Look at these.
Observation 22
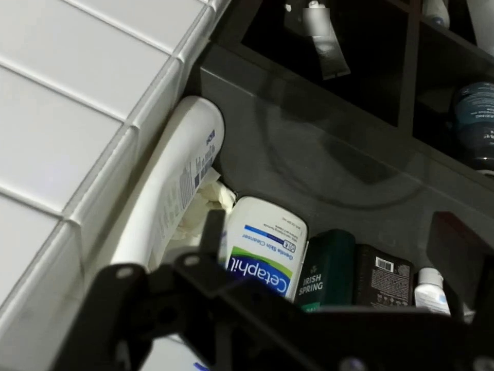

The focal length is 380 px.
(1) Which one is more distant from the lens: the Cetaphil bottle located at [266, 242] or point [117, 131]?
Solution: the Cetaphil bottle located at [266, 242]
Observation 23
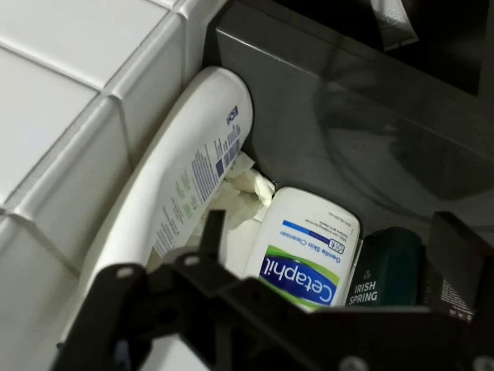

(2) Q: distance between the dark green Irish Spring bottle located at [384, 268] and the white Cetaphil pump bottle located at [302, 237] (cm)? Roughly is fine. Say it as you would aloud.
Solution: eight centimetres
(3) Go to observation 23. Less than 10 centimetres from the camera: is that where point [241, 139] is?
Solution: no
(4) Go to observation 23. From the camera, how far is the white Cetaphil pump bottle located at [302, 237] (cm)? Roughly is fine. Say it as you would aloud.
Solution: thirty-six centimetres
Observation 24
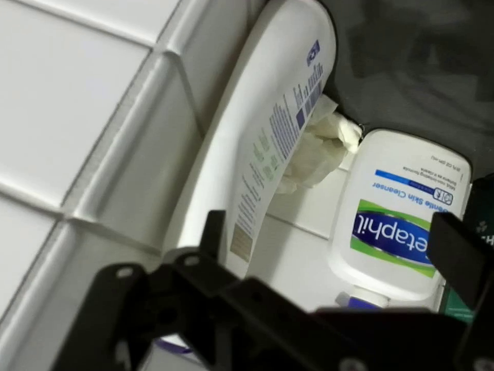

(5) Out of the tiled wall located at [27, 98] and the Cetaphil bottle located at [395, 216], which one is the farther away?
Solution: the Cetaphil bottle
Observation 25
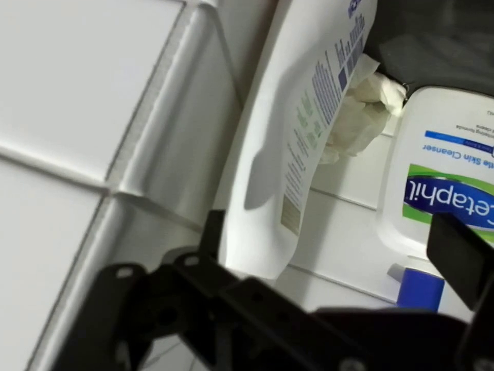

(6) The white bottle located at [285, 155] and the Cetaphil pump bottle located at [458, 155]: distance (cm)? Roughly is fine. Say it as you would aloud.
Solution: sixteen centimetres
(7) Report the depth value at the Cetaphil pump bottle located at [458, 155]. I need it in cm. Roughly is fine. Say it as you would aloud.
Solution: twenty-seven centimetres
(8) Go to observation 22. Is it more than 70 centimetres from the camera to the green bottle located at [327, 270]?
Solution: no
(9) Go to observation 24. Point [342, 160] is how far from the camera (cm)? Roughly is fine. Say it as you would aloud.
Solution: thirty-five centimetres
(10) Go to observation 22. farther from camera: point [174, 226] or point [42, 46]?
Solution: point [174, 226]
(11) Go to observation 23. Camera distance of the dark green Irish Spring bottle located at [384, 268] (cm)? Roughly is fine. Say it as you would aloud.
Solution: thirty-six centimetres
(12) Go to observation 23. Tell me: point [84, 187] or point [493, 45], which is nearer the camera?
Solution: point [84, 187]
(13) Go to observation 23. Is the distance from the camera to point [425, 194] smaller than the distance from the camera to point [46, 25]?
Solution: no
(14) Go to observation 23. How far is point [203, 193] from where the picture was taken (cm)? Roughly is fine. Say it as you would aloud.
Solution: thirty centimetres
